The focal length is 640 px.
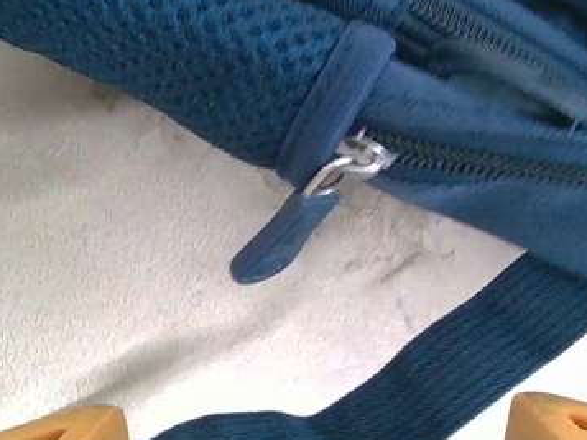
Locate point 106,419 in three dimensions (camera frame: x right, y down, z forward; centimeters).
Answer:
(-2.5, 2.7, 8.7)

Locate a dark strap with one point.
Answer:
(411, 385)

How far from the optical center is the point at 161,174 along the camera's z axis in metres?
0.199

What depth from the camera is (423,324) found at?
0.247 meters

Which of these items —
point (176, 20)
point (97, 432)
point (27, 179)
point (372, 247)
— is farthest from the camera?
point (372, 247)

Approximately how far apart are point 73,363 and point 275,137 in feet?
0.304

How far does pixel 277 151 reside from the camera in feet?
0.397

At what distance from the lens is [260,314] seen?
208 millimetres

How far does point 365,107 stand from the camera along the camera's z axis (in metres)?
0.118

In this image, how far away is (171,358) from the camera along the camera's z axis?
187 millimetres

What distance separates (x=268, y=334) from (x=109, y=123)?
82mm

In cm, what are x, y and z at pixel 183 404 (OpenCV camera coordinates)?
(-3.1, 5.3, 18.6)

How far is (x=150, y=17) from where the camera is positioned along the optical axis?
11.3cm

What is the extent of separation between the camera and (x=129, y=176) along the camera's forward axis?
193 millimetres

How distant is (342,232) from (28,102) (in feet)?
0.373

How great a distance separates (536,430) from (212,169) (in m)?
0.147

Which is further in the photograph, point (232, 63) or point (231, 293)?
point (231, 293)

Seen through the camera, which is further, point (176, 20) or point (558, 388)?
point (558, 388)
